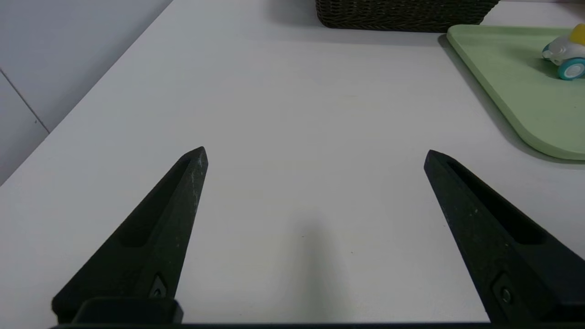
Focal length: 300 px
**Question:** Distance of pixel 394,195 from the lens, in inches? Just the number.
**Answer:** 8.7

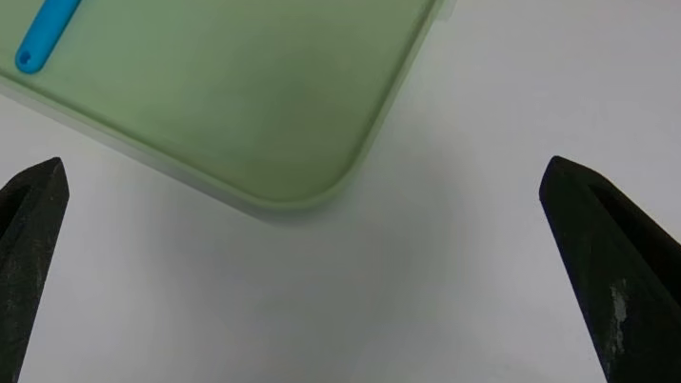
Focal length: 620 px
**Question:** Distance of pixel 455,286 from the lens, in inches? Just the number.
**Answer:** 9.8

